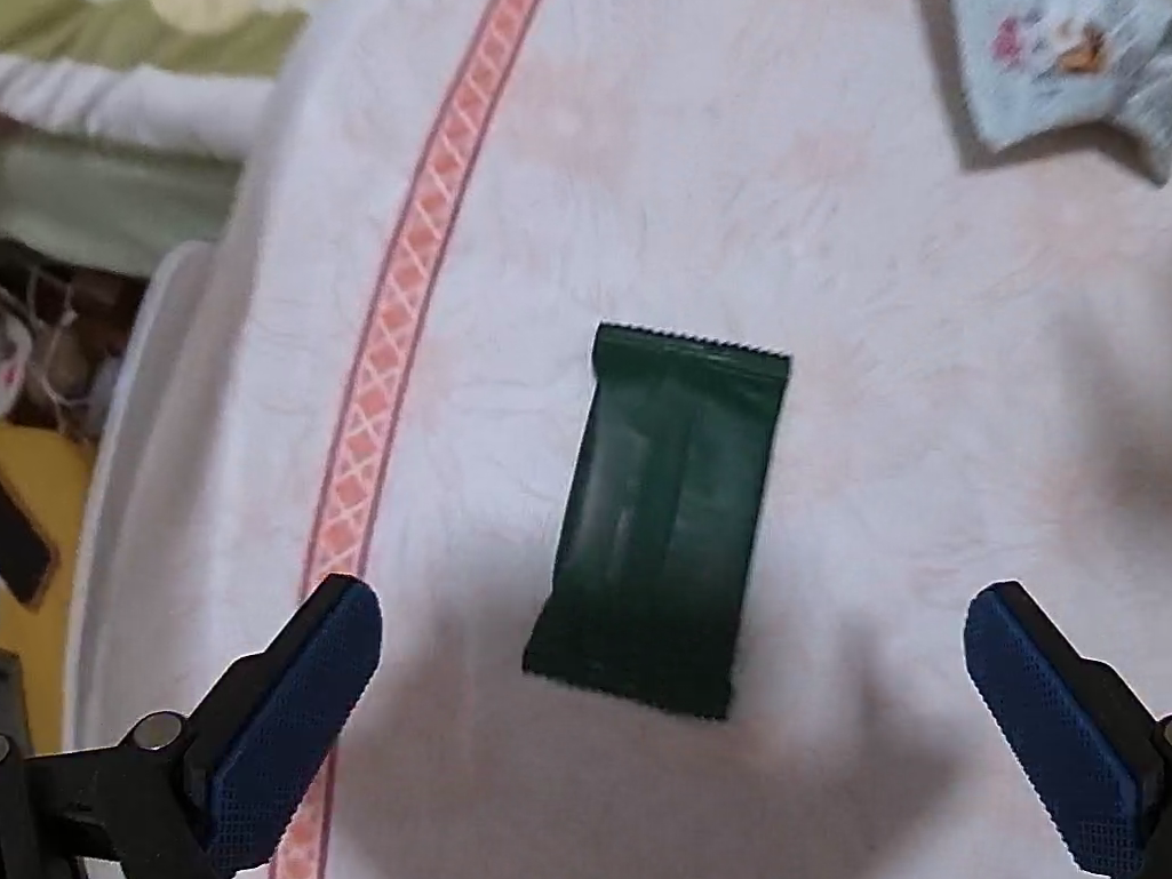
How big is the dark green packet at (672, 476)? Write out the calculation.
Actual size ≈ 9.5 cm
Edges: (623, 696), (703, 340)
Size in the image = √((703 − 623)² + (696 − 340)²) = 365 px
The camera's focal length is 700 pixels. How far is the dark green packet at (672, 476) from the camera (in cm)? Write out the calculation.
Depth = focal length × actual size / size in the image = 700 × 9.5 / 365 = 18.2 cm
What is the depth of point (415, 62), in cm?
20.7
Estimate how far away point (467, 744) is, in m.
0.16
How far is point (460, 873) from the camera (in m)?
0.15
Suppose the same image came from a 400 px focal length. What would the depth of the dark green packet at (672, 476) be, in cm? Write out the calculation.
Depth = focal length × actual size / size in the image = 400 × 9.5 / 365 = 10.4 cm
